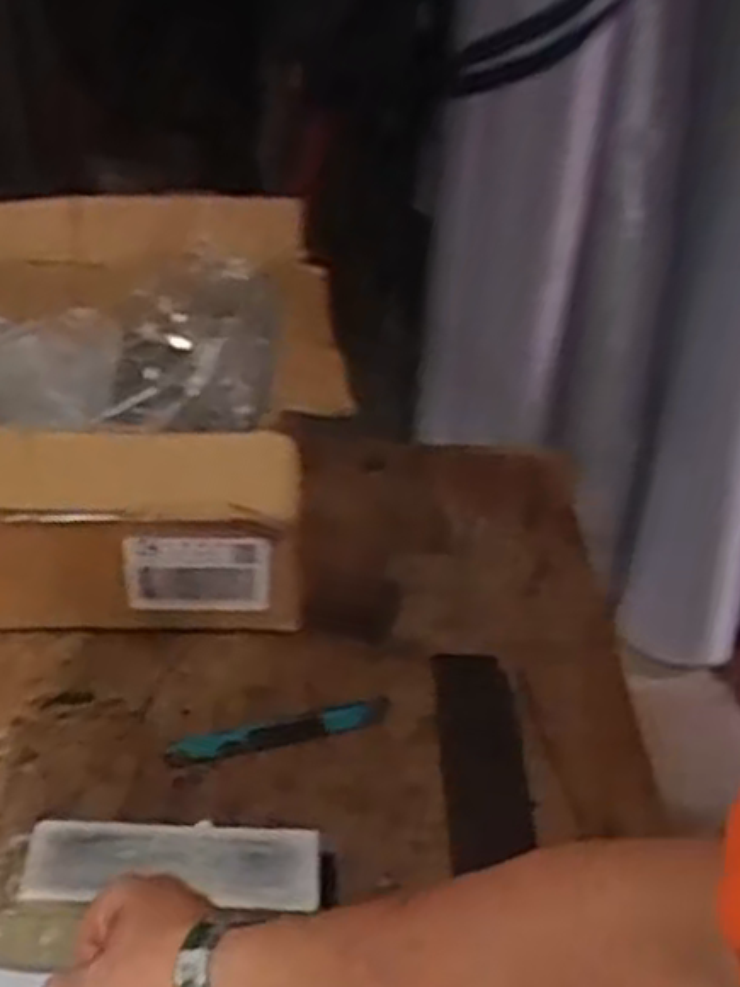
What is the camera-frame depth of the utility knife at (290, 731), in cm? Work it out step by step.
Edges: (165, 757), (386, 710)
Real size across the view ~ 16.0 cm
Size in pixels = sqrt((386 - 165)**2 + (757 - 710)**2) = 226 px
Focal length ~ 1190 px
Distance = focal length * real size / size in pixels = 1190 * 16.0 / 226 = 84.2 cm
